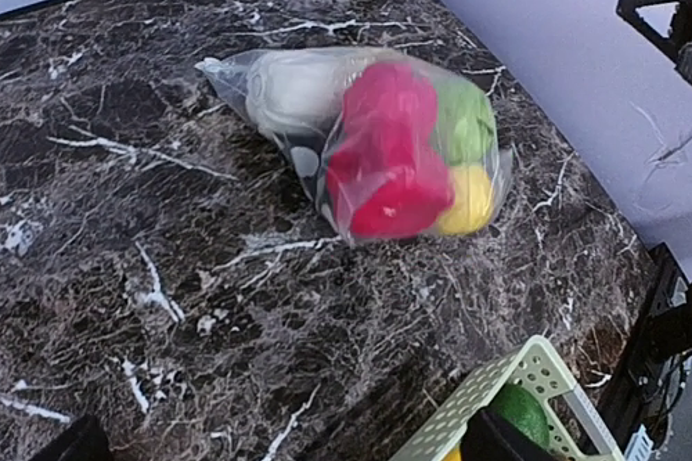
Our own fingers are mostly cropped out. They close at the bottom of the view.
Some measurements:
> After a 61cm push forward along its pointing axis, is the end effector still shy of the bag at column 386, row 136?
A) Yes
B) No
B
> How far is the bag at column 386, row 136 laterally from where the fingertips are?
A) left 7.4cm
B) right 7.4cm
B
